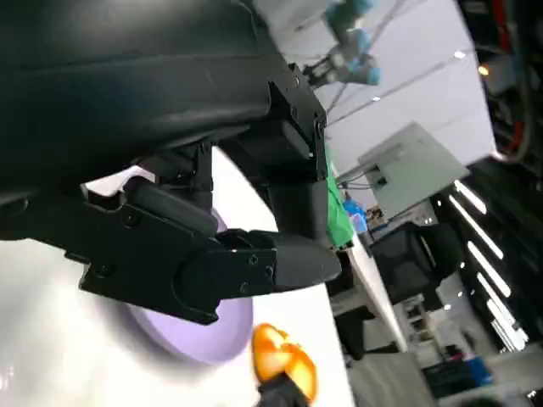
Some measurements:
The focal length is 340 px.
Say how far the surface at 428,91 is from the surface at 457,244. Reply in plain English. I'd say 0.97m.
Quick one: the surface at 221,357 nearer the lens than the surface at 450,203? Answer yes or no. Yes.
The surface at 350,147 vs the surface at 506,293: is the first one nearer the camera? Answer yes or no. Yes.
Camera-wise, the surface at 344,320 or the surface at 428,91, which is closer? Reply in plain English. The closer one is the surface at 344,320.
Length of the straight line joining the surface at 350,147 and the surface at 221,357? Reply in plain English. About 2.15m, straight-line.
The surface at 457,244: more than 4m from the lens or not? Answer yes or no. No.
